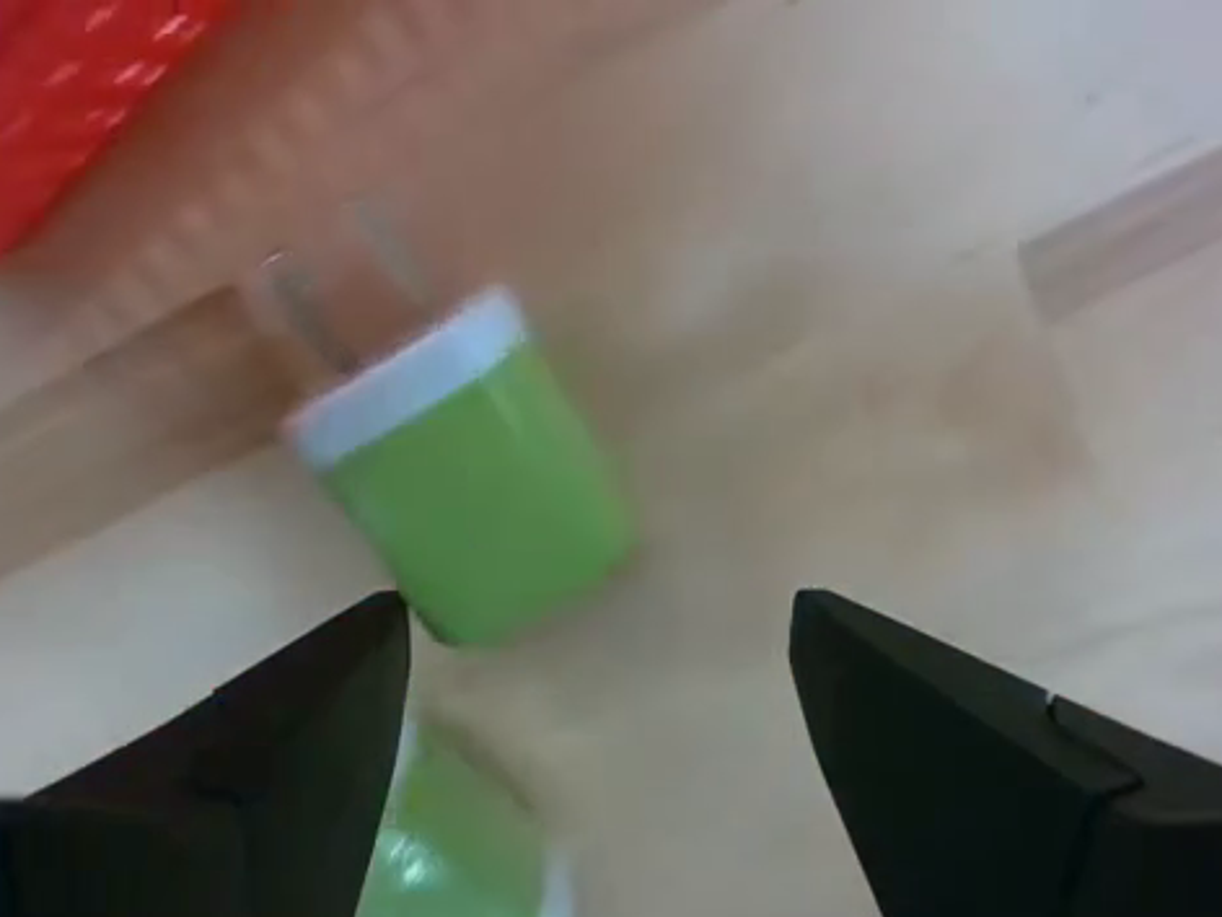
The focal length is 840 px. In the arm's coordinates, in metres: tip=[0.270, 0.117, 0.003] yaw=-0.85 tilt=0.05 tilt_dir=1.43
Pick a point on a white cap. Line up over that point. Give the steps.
White cap: pixel (412, 379)
Going straight down, the gripper lands at: (598, 561)
Error right in the image ≈ -0.023 m
Error up in the image ≈ 0.033 m
Image right, in the arm's axes = (cos(yaw), sin(yaw)) = (cos(-0.85), sin(-0.85)) = (0.660, -0.751)
Image up, in the arm's axes = (-sin(yaw), cos(yaw)) = (0.751, 0.660)
Move = error right × image right + error up × image up = -0.023 × (0.660, -0.751) + 0.033 × (0.751, 0.660) = (0.010, 0.039) m
Goal = tip + move = (0.270, 0.117) + (0.010, 0.039) = (0.280, 0.156) m
Distance to move = √(0.010² + 0.039²) = 0.040 m
Lined up already (within 0.02 m)? 0.040 ≥ 0.02, so no
